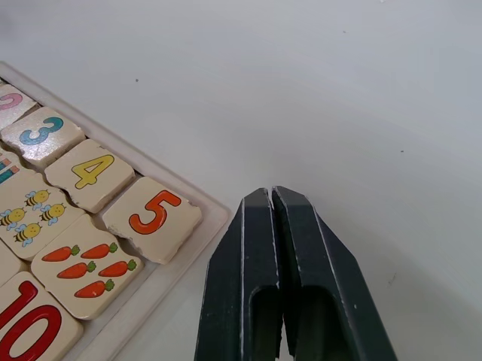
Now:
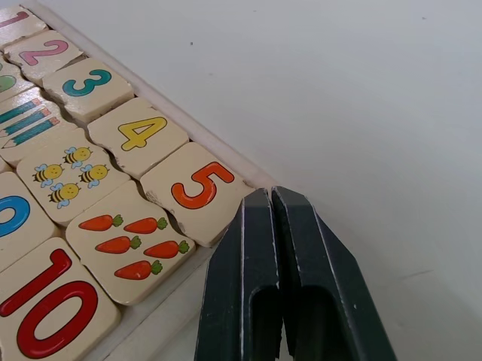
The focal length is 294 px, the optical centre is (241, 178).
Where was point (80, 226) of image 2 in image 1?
[43, 259]
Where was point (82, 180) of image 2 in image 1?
[42, 219]
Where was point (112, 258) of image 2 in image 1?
[72, 282]
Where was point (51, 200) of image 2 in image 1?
[16, 240]
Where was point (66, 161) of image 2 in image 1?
[28, 204]
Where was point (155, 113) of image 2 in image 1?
[103, 151]
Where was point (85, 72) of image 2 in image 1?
[39, 121]
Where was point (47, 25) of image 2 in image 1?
[2, 79]
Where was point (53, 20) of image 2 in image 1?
[8, 74]
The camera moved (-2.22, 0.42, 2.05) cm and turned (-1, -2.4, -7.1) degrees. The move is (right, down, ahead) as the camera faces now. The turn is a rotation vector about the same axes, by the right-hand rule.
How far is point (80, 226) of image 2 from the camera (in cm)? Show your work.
Match in image 1: (43, 259)
Lens distortion: small
Without the rotation = (43, 259) rotated by (1, 2.4, 7.1) degrees = (53, 228)
Shift in x = 53 − 80 = -27 px
Pixels from centre = 53 − 241 = -188 px
Depth = (focal length × move right − pixels from centre × move ahead) ÷ shift = (294 × (-2.22) − (-188) × 2.05) ÷ (-27) = (-652.68 − (-385.4)) ÷ (-27) = -267.28 ÷ (-27) = 9.9 cm
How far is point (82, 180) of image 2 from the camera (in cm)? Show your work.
Match in image 1: (42, 219)
Lens distortion: small
Without the rotation = (42, 219) rotated by (1, 2.4, 7.1) degrees = (57, 189)
Shift in x = 57 − 82 = -25 px
Pixels from centre = 57 − 241 = -184 px
Depth = (focal length × move right − pixels from centre × move ahead) ÷ shift = (294 × (-2.22) − (-184) × 2.05) ÷ (-25) = (-652.68 − (-377.2)) ÷ (-25) = -275.48 ÷ (-25) = 11.0 cm
